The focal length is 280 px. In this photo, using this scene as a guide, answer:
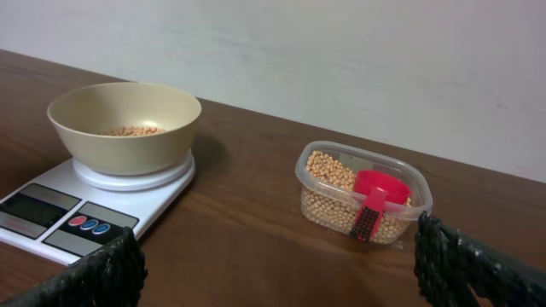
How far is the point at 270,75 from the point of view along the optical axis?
0.596 meters

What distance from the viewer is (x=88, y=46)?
0.671m

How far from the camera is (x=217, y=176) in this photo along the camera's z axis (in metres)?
0.407

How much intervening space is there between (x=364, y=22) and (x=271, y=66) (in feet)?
0.647

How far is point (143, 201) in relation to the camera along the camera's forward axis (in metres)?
0.307

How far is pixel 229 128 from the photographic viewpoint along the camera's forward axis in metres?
0.549

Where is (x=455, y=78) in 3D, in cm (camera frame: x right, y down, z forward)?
(35.0, -13.8, 51.8)

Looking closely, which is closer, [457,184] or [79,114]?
[79,114]

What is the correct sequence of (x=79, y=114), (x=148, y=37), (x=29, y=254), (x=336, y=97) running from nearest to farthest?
(x=29, y=254)
(x=79, y=114)
(x=336, y=97)
(x=148, y=37)

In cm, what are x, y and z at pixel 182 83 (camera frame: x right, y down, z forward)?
(-20.7, -16.2, 65.5)

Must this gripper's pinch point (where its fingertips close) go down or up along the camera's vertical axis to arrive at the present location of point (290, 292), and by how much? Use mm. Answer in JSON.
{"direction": "down", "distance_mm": 101}

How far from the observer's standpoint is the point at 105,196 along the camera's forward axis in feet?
1.000

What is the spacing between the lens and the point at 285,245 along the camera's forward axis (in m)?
0.315

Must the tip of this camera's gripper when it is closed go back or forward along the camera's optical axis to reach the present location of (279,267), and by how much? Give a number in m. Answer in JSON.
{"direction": "forward", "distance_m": 0.193}

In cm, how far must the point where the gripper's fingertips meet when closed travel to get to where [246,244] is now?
22.4

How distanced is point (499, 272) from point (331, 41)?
0.539m

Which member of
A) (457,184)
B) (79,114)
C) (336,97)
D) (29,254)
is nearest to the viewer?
(29,254)

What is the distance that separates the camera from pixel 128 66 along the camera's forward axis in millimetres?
669

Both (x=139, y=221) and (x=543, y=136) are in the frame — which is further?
(x=543, y=136)

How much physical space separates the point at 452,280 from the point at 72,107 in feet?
1.325

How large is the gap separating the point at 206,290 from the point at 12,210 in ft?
0.704

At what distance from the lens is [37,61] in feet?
2.319

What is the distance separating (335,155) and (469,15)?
35.7cm

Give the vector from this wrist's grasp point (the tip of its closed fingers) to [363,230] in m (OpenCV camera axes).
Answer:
(0.082, 0.034, 0.147)

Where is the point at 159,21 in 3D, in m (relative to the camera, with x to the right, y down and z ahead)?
(-0.241, -0.285, 0.600)

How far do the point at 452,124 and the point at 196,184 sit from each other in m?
0.511

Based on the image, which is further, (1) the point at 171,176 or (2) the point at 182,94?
(2) the point at 182,94
